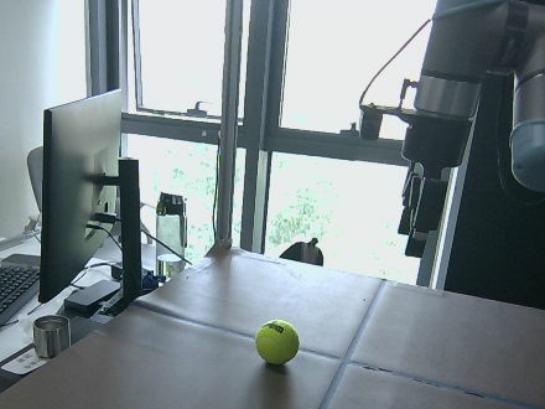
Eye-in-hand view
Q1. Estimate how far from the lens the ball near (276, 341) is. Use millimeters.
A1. 857 mm.

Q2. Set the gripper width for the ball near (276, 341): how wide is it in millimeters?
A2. 65 mm.

